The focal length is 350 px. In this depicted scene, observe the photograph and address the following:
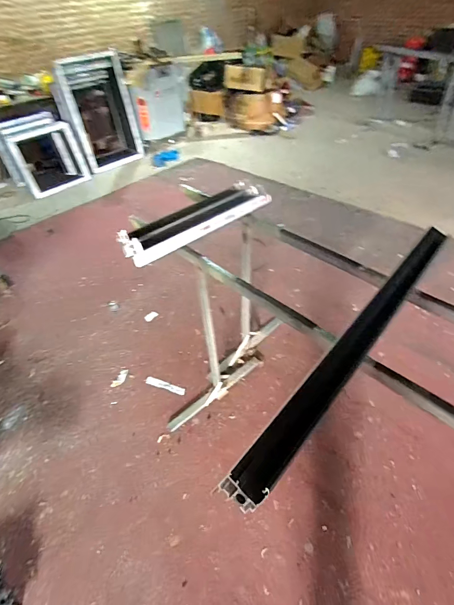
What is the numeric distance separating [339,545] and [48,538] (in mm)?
1184

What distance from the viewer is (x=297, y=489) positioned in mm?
1509

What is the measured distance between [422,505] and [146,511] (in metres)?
1.19

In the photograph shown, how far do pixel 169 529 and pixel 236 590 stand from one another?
34.3 centimetres

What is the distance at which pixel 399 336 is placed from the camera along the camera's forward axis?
204.0cm

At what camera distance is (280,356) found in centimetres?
212.5

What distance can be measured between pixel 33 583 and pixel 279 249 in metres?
2.33

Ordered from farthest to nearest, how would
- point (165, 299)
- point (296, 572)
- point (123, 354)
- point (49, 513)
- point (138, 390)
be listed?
point (165, 299) → point (123, 354) → point (138, 390) → point (49, 513) → point (296, 572)

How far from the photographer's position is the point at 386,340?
6.655 feet

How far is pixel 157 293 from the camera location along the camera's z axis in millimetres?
2653

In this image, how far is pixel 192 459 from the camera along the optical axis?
65.37 inches

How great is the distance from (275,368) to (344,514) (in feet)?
2.70

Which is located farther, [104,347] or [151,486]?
[104,347]

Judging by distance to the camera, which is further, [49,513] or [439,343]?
[439,343]

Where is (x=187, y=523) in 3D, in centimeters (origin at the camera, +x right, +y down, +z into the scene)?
(-16.5, 91.9, 146.2)

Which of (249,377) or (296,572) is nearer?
(296,572)

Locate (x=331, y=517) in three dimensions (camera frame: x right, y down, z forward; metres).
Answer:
(0.432, 0.888, 1.455)

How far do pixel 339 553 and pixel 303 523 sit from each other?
0.522ft

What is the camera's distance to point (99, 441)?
1759 millimetres

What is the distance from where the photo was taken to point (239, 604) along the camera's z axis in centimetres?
125.0

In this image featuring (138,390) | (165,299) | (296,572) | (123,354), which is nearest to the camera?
(296,572)

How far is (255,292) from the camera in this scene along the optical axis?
110.9 cm

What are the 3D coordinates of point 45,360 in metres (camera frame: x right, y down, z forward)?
(-1.065, 0.341, 2.074)
